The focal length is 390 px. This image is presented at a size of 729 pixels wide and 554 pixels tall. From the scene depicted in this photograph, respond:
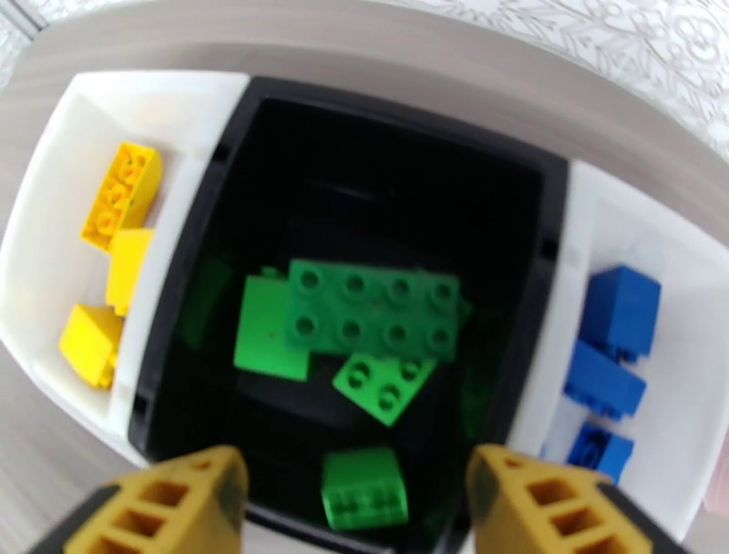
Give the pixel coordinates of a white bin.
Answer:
(693, 383)

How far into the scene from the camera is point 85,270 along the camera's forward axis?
0.19m

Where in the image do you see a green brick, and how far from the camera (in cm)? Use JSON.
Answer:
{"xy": [363, 487], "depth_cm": 12.9}

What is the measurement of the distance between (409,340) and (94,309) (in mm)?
170

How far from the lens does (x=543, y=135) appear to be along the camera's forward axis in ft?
0.64

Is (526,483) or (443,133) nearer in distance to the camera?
(526,483)

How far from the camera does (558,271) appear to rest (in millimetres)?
106

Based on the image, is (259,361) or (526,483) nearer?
(526,483)

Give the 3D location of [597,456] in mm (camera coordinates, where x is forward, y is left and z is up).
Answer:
(139, -113, -85)

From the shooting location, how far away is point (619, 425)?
0.17 meters

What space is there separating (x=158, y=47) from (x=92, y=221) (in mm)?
158

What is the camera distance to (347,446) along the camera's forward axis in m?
0.17

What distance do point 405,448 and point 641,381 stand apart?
124 mm

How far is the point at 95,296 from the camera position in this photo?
0.643ft

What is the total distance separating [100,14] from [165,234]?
0.38 m

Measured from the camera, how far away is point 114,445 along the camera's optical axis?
150 millimetres

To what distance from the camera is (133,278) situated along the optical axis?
0.16 meters

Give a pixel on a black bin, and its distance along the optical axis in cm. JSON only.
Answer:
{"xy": [392, 110], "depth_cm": 11.6}

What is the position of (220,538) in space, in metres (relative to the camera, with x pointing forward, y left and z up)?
(0.067, 0.032, -0.059)

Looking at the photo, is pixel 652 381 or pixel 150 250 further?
pixel 652 381
